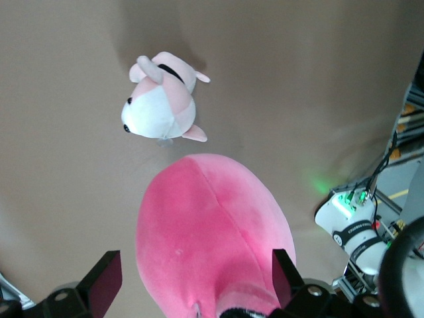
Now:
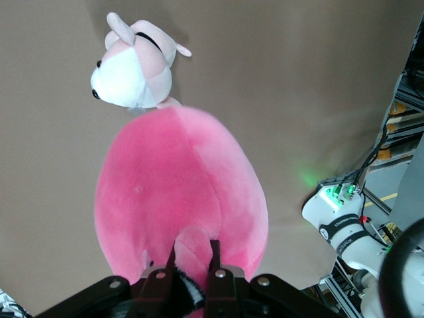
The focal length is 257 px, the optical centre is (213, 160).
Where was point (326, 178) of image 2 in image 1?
[338, 185]
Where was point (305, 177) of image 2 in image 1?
[317, 185]
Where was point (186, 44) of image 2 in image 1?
[204, 70]
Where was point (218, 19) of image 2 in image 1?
[234, 45]
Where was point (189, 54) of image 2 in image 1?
[208, 80]
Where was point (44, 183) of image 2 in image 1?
[72, 203]
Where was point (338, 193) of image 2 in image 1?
[350, 199]
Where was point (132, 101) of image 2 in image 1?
[161, 134]
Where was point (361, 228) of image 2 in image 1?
[374, 235]
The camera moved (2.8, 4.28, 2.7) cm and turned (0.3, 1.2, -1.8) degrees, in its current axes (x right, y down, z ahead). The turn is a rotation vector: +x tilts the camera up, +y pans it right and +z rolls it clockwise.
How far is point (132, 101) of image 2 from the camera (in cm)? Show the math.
Match in image 1: (161, 134)
Lens distortion: small
Corrected for the turn = (161, 134) rotated by (-0.3, -1.2, 1.8) degrees = (156, 134)
Disparity in y = 134 - 101 = 33 px
Pixels from centre = 134 - 160 = -26 px
Depth = (focal length · move down - pixels from centre · move ahead) / disparity = (257 · 4.28 - (-26) · 2.7) / 33 = (1099.96 - (-70.2)) / 33 = 1170.16 / 33 = 35.5 cm
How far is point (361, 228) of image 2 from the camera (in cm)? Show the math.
Match in image 1: (374, 235)
Lens distortion: small
Corrected for the turn = (374, 235) rotated by (-0.3, -1.2, 1.8) degrees = (364, 240)
Disparity in y = 240 - 228 = 12 px
Pixels from centre = 240 - 160 = 80 px
Depth = (focal length · move down - pixels from centre · move ahead) / disparity = (257 · 4.28 - 80 · 2.7) / 12 = (1099.96 - 216) / 12 = 883.96 / 12 = 73.7 cm
